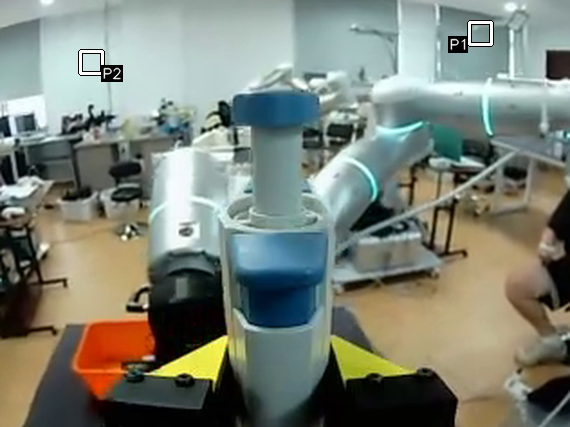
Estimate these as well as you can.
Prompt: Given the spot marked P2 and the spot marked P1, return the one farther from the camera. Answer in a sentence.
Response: Between the spot marked P2 and the spot marked P1, the greater distance from the camera belongs to the spot marked P1.

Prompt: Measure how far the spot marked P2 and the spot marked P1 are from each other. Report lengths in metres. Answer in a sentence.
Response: The spot marked P2 and the spot marked P1 sit about 6.34 meters from each other.

